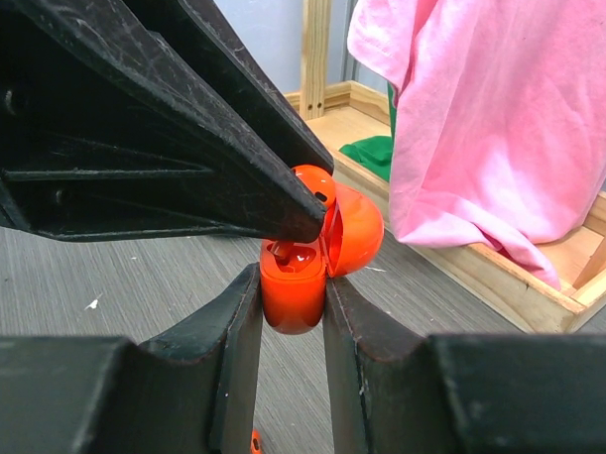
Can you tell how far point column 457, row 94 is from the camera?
363 mm
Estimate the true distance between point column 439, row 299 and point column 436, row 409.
392 mm
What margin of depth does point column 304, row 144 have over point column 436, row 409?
81 mm
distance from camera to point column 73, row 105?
83 mm
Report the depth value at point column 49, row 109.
85 mm
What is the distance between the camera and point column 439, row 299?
401 mm
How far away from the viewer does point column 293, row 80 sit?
797 mm
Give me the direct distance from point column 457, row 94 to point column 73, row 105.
354 mm
